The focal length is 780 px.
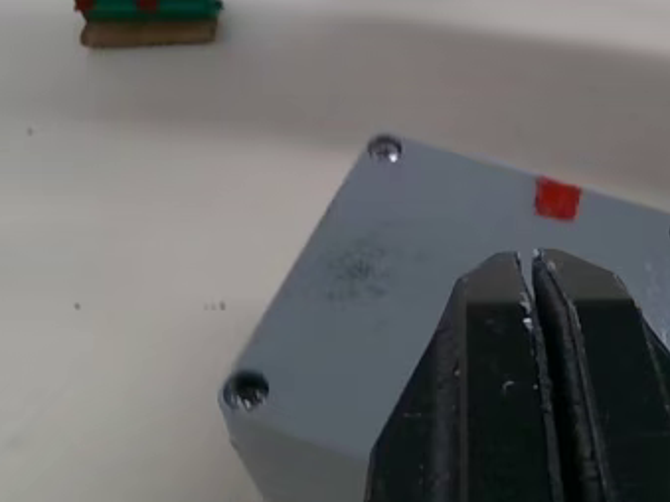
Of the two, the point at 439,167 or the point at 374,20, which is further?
the point at 374,20

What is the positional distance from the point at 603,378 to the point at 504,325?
1.1 cm

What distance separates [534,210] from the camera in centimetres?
15.4

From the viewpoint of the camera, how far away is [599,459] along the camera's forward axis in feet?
0.195

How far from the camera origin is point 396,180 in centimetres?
16.1

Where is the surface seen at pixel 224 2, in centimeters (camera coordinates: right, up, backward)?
(-3.9, 8.9, -28.4)

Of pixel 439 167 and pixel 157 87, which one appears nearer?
pixel 439 167

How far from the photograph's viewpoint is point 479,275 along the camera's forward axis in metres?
0.081

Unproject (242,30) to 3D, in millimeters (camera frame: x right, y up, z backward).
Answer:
(-32, 77, -275)

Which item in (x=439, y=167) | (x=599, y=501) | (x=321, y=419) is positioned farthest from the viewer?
(x=439, y=167)

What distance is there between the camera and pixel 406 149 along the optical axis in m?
0.166

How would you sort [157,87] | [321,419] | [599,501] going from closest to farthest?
[599,501]
[321,419]
[157,87]

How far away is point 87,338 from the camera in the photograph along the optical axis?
0.204 metres

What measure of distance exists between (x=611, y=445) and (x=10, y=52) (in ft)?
0.864

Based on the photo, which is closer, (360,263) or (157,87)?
(360,263)

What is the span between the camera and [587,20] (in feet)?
0.886

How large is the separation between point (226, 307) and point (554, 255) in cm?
13.4

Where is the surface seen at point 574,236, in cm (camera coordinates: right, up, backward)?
(4.7, 0.3, -14.9)

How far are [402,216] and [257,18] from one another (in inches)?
5.91

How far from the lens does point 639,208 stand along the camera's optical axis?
152 millimetres

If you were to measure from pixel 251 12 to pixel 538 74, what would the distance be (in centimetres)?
10.4

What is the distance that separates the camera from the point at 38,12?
0.286 m
